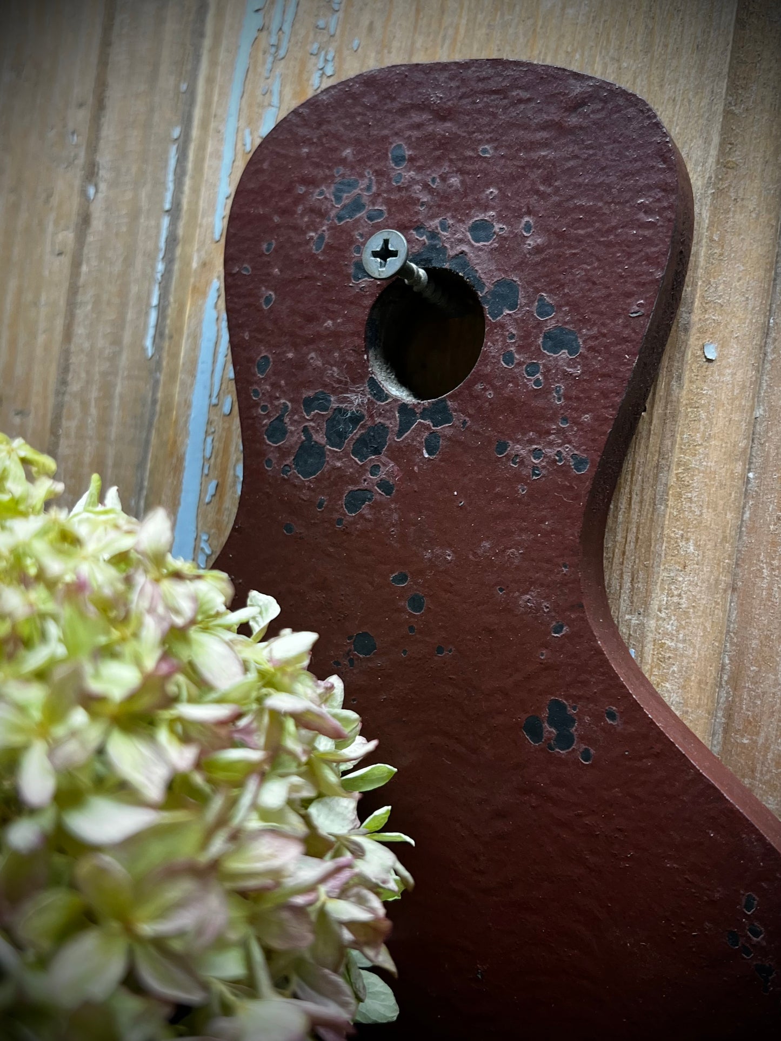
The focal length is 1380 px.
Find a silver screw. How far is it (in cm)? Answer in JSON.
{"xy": [397, 263], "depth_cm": 24.2}
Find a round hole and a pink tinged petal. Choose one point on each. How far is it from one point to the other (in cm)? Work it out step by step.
Round hole: pixel (425, 337), depth ≈ 27.0 cm
Pink tinged petal: pixel (107, 820), depth ≈ 16.9 cm
Difference across the image ≈ 8.4 cm
Depth difference = 27.0 - 16.9 = 10.1 cm
Straight-line distance = sqrt(difference across the image^2 + depth difference^2) = sqrt(8.4^2 + 10.1^2) = 13.1 cm
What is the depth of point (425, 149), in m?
0.251
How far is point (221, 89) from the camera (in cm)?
30.1
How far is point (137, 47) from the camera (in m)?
0.311
